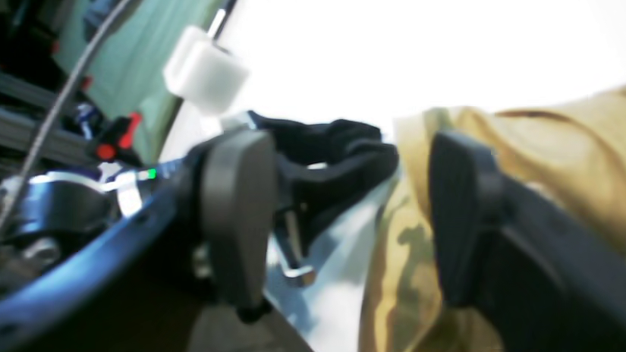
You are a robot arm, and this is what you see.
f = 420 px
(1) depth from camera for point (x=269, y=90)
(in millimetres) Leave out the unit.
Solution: 427
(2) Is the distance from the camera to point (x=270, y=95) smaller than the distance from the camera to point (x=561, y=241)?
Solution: no
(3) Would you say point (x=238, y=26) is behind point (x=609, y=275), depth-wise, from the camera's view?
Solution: yes
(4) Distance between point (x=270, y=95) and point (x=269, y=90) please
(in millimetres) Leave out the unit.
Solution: 8
